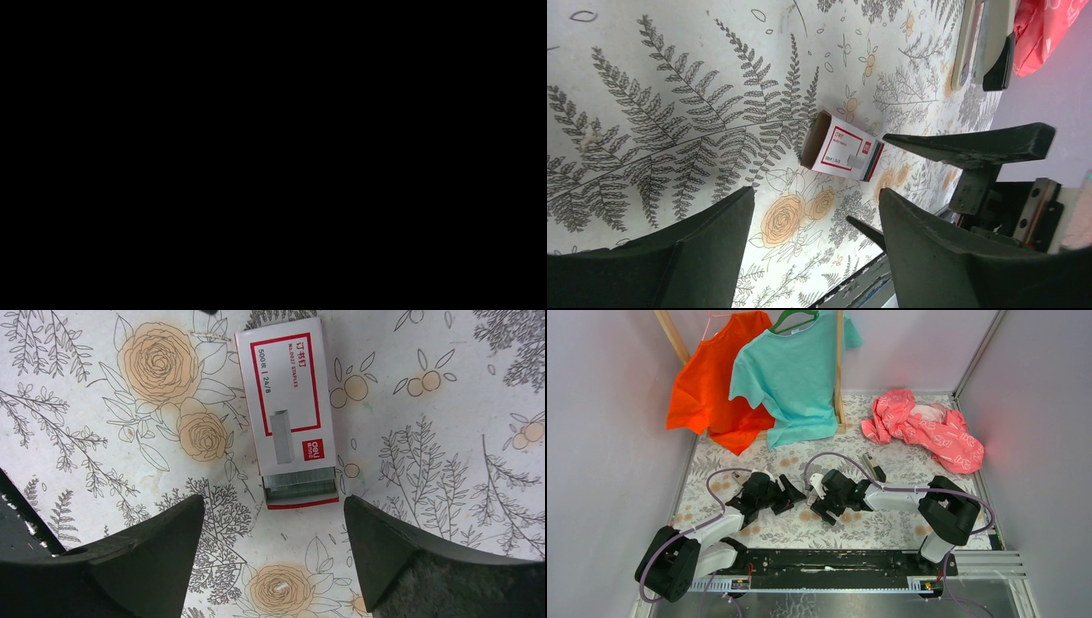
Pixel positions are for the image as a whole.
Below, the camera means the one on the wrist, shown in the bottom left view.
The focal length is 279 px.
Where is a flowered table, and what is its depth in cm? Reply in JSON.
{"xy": [96, 438], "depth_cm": 15.0}
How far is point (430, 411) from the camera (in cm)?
13.9
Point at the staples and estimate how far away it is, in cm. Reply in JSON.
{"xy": [286, 406], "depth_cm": 13.0}
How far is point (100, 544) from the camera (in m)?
0.082
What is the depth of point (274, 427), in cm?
13.4
